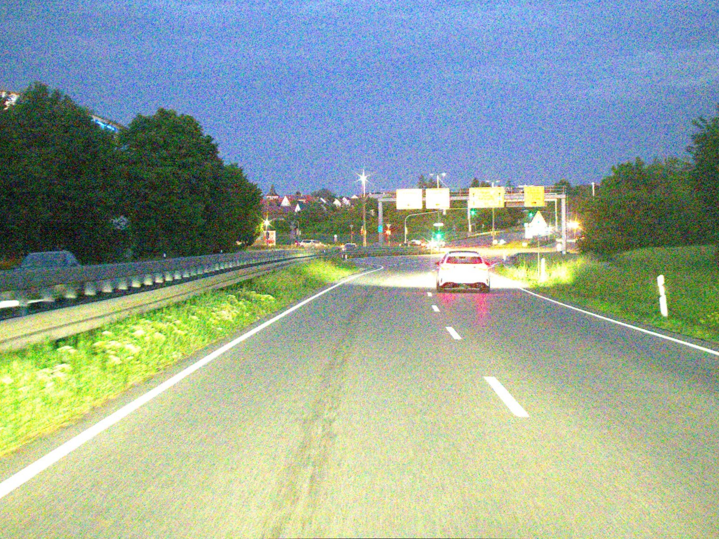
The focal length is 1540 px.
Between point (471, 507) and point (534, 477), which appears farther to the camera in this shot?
point (534, 477)

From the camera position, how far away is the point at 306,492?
9559mm

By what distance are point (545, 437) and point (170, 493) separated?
3919 mm

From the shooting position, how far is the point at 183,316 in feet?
73.1

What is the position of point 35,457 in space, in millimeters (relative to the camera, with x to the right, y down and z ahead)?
(-2297, 1324, 10953)

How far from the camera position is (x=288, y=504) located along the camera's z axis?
904cm

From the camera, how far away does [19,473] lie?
33.3 ft

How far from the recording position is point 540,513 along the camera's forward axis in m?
8.78

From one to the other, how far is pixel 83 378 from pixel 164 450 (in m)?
2.54

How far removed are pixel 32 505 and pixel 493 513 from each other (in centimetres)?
267

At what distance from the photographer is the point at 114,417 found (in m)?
13.7

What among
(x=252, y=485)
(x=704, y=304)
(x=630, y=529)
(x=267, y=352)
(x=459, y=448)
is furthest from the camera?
(x=704, y=304)

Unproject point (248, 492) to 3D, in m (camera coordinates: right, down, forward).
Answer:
(-0.68, 1.36, 9.46)

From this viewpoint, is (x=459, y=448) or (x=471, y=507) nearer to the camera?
(x=471, y=507)

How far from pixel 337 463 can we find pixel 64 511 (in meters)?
2.54

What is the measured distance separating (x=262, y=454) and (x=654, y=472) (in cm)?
278

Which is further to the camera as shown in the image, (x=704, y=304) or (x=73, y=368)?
(x=704, y=304)

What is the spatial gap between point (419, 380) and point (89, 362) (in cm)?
411

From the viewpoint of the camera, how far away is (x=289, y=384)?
16778 millimetres

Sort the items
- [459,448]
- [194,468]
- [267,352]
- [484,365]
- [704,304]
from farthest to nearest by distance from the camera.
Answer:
[704,304] > [267,352] > [484,365] > [459,448] > [194,468]

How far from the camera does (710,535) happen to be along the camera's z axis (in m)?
8.13

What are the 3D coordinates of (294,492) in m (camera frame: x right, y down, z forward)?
(-0.40, 1.37, 9.53)

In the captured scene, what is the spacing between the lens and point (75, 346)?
1635 cm
